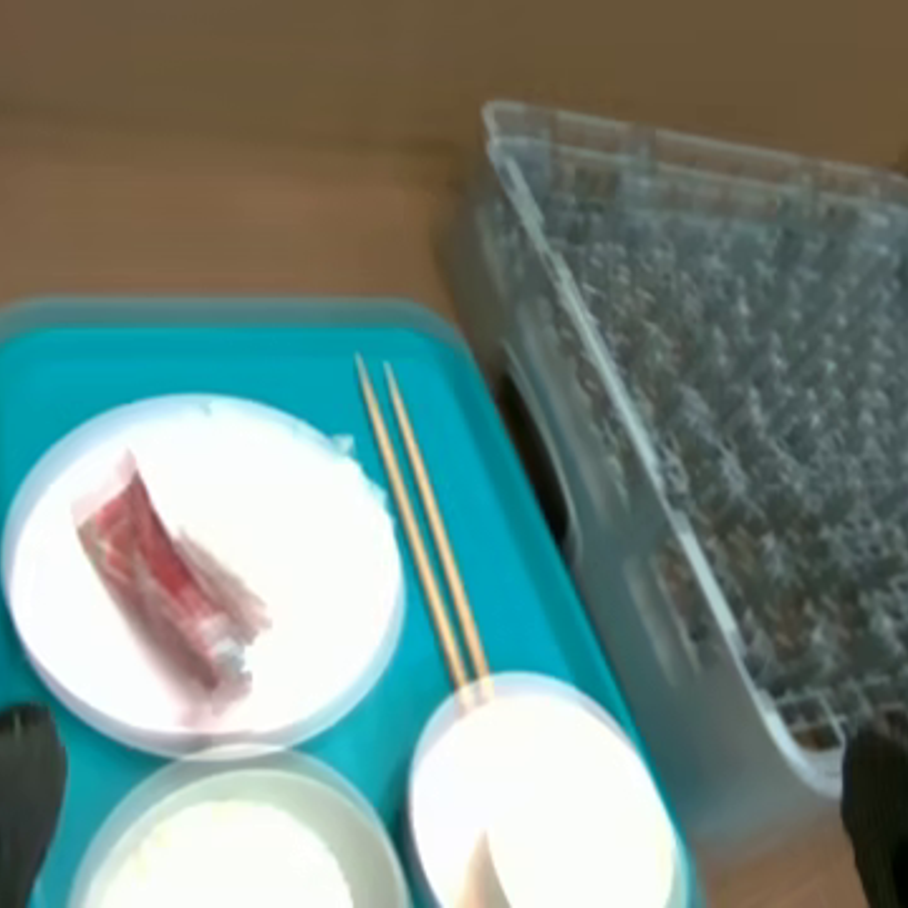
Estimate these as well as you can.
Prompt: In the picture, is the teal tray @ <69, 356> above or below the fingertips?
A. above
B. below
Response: A. above

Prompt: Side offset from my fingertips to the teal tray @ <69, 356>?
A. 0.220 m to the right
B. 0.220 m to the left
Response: B. 0.220 m to the left

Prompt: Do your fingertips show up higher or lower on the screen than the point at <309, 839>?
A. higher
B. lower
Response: A. higher

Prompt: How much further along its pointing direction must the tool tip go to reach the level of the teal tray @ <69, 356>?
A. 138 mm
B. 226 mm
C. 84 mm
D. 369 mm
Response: D. 369 mm

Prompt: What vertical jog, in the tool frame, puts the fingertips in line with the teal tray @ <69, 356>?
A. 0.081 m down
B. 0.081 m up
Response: A. 0.081 m down

